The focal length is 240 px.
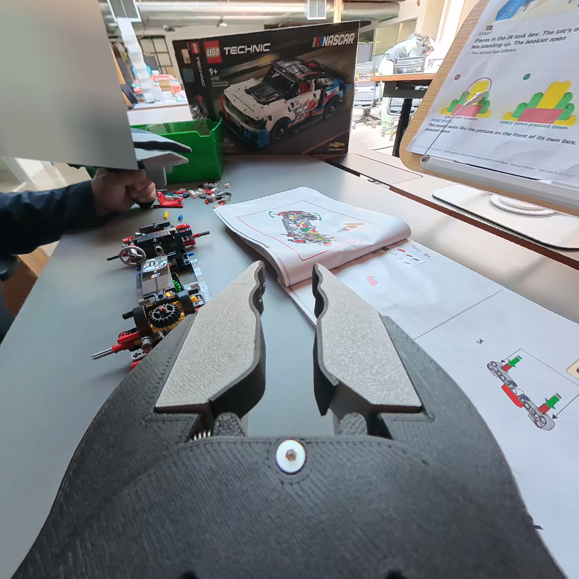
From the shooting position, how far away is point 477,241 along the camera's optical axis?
0.323m

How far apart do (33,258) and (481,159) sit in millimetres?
1305

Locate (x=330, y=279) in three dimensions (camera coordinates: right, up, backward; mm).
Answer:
(20, 5, -117)

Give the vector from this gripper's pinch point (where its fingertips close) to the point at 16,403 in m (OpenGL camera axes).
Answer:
(-0.212, -0.102, -0.036)

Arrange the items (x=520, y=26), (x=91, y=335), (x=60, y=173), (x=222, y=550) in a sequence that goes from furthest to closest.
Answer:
(x=60, y=173) > (x=520, y=26) > (x=91, y=335) > (x=222, y=550)

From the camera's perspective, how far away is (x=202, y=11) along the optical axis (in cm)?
495.7

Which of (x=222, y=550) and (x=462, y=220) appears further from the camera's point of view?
(x=462, y=220)

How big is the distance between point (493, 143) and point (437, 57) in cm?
476.3

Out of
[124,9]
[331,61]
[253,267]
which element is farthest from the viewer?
[124,9]

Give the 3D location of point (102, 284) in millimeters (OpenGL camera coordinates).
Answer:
(-231, 7, -299)

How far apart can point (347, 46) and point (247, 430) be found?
787 millimetres

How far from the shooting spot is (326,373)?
0.072 m

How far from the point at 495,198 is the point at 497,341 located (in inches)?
12.66

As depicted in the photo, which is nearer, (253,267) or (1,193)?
(253,267)

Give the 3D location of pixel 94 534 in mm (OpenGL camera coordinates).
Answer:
(-32, -40, -40)

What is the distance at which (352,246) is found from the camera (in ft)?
0.947

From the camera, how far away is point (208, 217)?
0.428 metres

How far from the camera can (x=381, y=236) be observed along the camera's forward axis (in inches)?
12.02

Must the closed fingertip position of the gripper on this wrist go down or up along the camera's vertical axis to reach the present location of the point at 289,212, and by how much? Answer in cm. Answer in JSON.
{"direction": "up", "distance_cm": 11.4}

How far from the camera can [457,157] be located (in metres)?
0.336

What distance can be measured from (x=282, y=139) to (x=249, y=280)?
0.741 meters

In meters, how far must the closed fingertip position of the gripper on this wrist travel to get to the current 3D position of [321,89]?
0.691

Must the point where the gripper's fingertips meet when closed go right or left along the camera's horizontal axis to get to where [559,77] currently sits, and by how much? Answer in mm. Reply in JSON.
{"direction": "right", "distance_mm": 297}

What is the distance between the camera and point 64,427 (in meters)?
0.173

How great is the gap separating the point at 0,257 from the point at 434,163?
2.249 feet

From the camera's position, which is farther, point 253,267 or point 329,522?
point 253,267

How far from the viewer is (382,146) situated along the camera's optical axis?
353.4 cm
